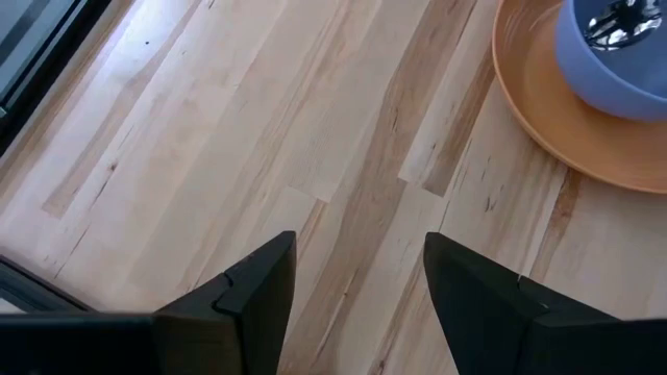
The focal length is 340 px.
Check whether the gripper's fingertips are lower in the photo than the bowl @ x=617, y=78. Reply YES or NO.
YES

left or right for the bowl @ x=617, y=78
Right

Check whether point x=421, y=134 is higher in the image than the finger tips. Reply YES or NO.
YES

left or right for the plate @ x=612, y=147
Right

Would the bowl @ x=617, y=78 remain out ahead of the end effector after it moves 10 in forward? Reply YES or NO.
NO

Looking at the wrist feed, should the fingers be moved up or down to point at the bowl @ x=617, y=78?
Up

